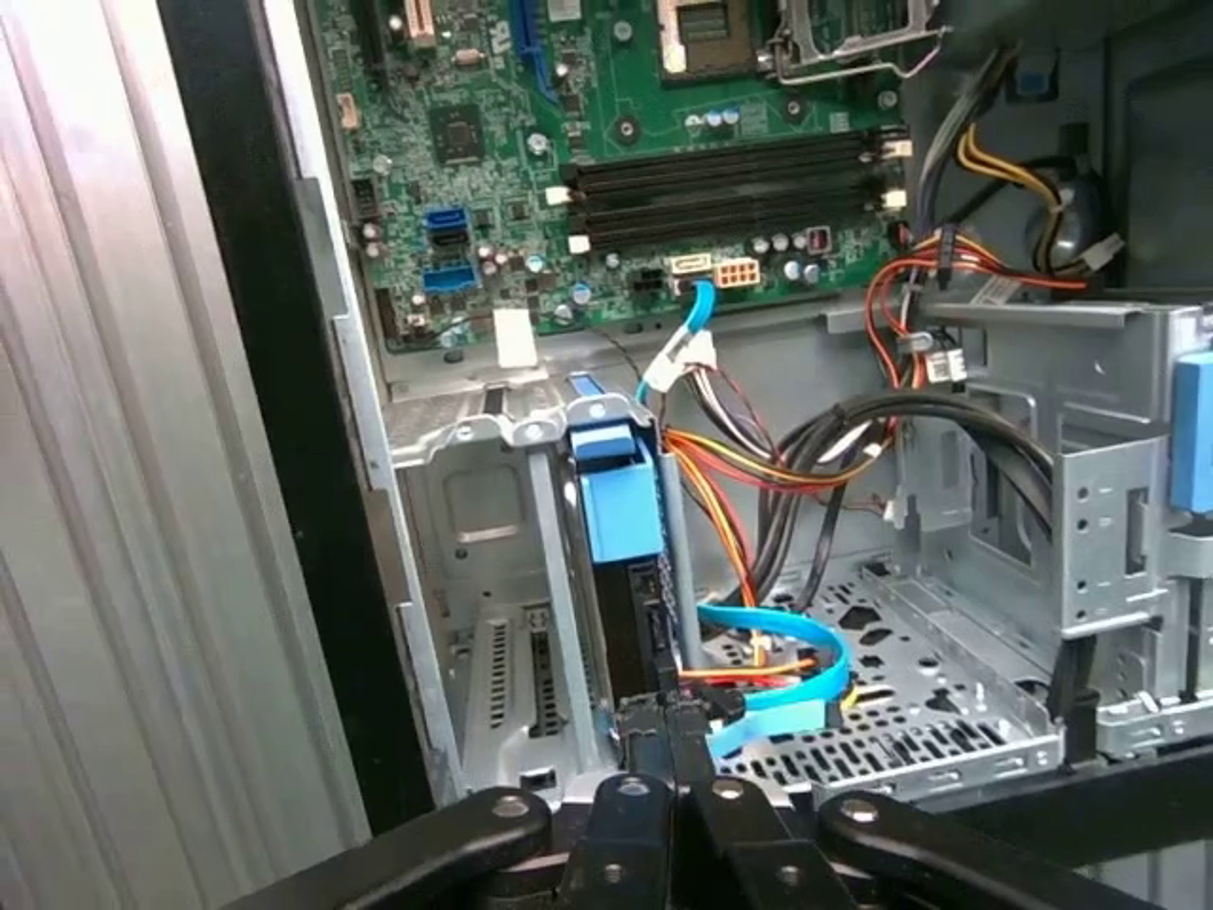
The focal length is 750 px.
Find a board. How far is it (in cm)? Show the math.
Pixel: (444, 131)
Endpoints: (350, 178), (895, 107)
Apparent span = √((895 − 350)² + (178 − 107)²) = 550 px
Physical span ≈ 24.4 cm
Distance = focal length × physical span ÷ apparent span = 750 × 24.4 ÷ 550 = 33.3 cm
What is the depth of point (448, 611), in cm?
37.8
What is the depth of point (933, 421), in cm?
32.9
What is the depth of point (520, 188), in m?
0.326
